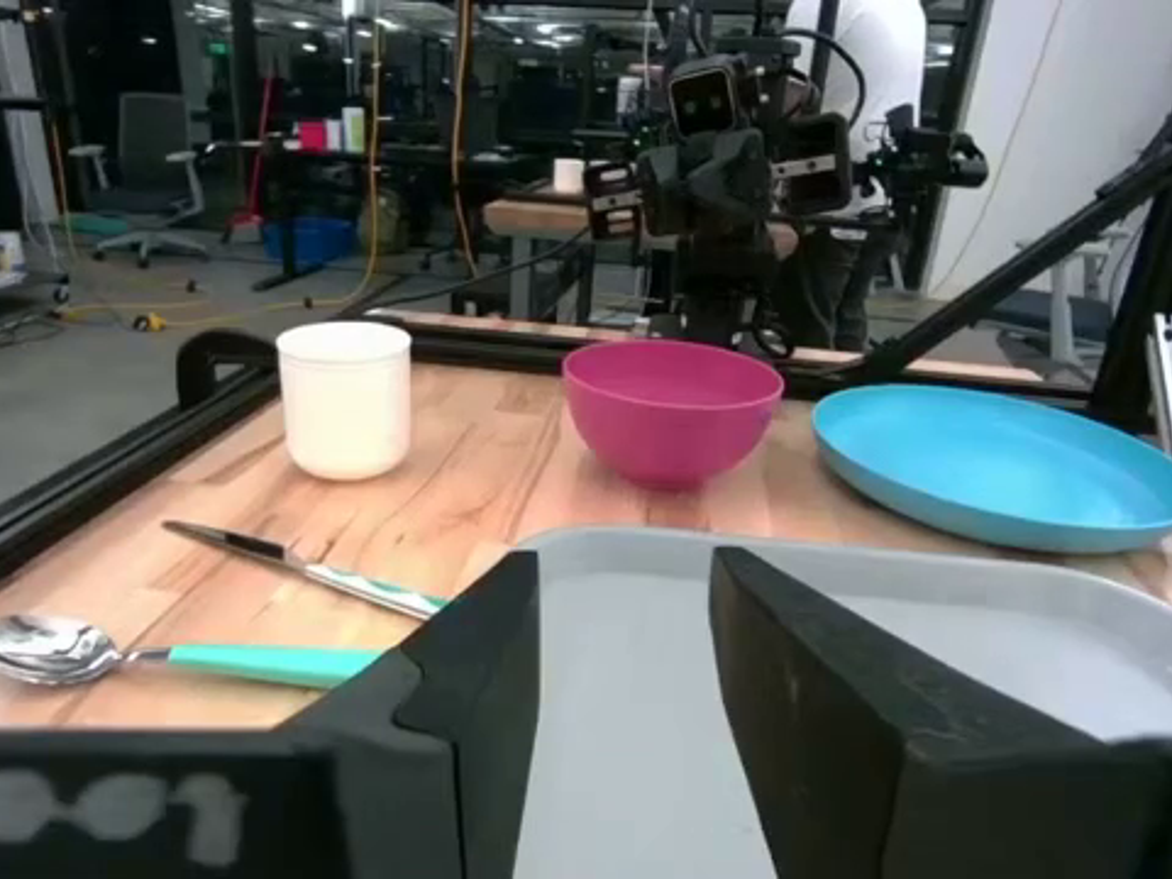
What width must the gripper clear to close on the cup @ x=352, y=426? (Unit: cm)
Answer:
8.0
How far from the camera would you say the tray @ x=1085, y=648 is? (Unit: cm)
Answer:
39.3
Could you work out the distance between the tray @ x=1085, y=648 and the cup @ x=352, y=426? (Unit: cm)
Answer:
42.7
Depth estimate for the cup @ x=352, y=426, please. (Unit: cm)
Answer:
50.4
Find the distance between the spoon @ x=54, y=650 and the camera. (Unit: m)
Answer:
0.329
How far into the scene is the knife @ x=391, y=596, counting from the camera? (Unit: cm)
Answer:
39.5
